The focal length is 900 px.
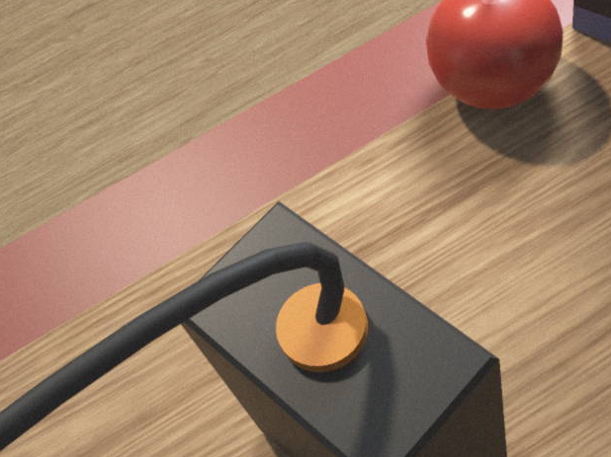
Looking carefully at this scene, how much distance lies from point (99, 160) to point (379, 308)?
137.4 cm

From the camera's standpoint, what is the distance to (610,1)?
476mm

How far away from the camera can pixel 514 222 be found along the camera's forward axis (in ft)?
1.490

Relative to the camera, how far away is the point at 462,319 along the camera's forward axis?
0.433 meters

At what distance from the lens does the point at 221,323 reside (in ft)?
1.004

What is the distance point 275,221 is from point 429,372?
0.081m

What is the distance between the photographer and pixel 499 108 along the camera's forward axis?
0.477 metres

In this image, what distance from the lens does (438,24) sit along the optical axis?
46.2 centimetres

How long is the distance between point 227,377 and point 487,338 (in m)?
0.141

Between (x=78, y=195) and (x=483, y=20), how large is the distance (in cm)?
122.8

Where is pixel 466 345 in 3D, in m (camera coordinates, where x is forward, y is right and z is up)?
(0.283, 0.051, -0.037)

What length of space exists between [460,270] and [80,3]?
1.572 meters

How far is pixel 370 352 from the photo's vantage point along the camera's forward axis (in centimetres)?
28.9

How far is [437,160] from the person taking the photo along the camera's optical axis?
48.4cm

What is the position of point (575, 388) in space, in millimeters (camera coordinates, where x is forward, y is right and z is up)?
(403, 121, -72)

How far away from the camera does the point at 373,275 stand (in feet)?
0.995

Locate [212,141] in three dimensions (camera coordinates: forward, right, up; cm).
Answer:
(52.7, -5.5, 5.1)

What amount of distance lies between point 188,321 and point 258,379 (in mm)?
35
